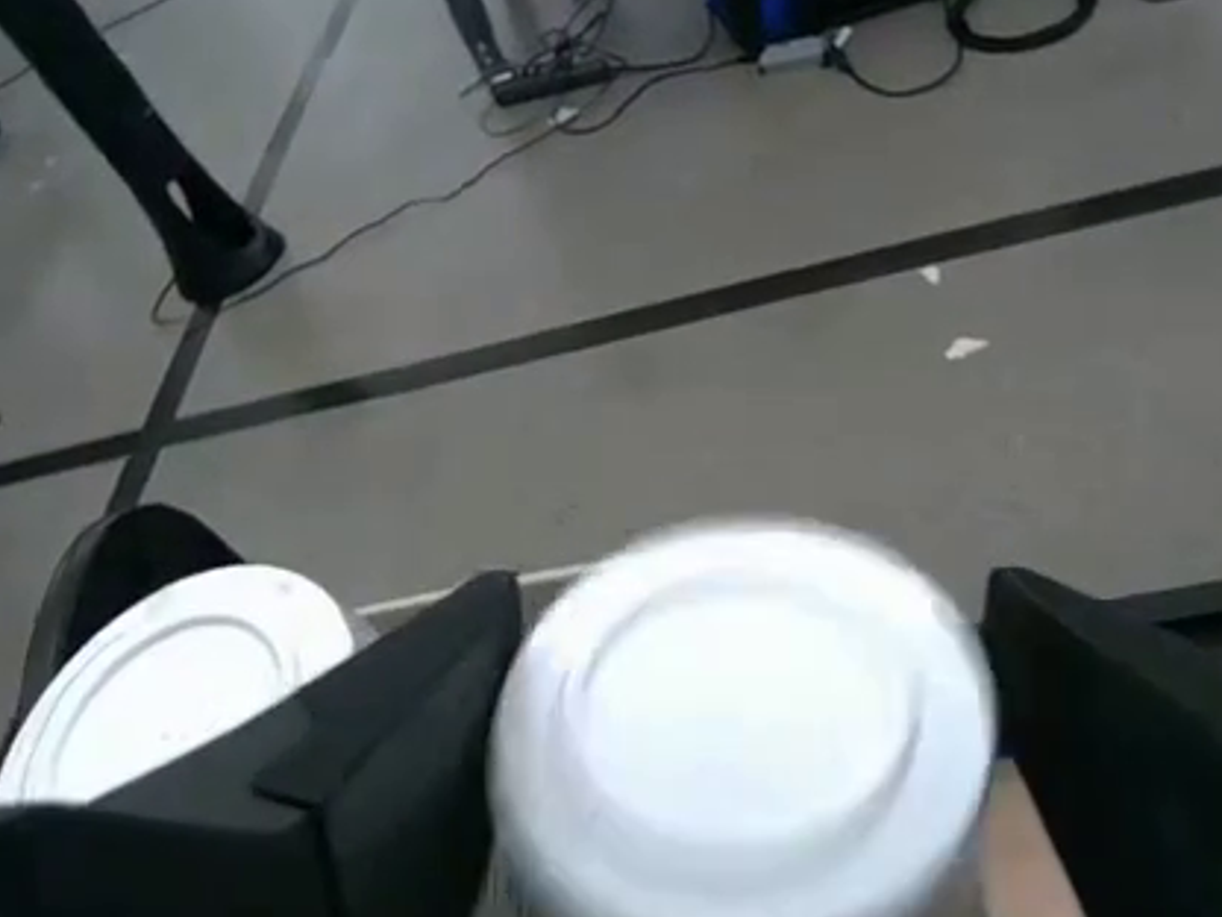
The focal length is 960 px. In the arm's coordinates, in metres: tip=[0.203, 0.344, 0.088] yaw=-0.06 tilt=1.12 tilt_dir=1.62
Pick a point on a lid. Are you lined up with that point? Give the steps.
Lid: at (562, 800)
Going straight down, the gripper lands at: (745, 622)
Error right in the picture ≈ -0.017 m
Error up in the picture ≈ -0.025 m
Picture right, in the arm's axes = (cos(yaw), sin(yaw)) = (cos(-0.06), sin(-0.06)) = (0.998, -0.060)
Picture up, in the arm's axes = (-sin(yaw), cos(yaw)) = (0.060, 0.998)
Move = error right * picture right + error up * picture up = -0.017 * (0.998, -0.060) + (-0.025) * (0.060, 0.998) = (-0.018, -0.024) m
Goal = tip + move = (0.203, 0.344) + (-0.018, -0.024) = (0.185, 0.320) m
Distance to move = sqrt((-0.018)^2 + (-0.024)^2) = 0.030 m
Lined up (within 0.02 m)? 0.030 >= 0.02, so no
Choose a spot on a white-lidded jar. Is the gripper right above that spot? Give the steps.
White-lidded jar: at (738, 712)
Going straight down, the gripper lands at: (745, 622)
Error right in the picture ≈ 0.001 m
Error up in the picture ≈ -0.018 m
Picture right, in the arm's axes = (cos(yaw), sin(yaw)) = (cos(-0.06), sin(-0.06)) = (0.998, -0.060)
Picture up, in the arm's axes = (-sin(yaw), cos(yaw)) = (0.060, 0.998)
Move = error right * picture right + error up * picture up = 0.001 * (0.998, -0.060) + (-0.018) * (0.060, 0.998) = (0.000, -0.018) m
Goal = tip + move = (0.203, 0.344) + (0.000, -0.018) = (0.203, 0.326) m
Distance to move = sqrt(0.000^2 + (-0.018)^2) = 0.018 m
Lined up (within 0.02 m)? 0.018 < 0.02, so yes
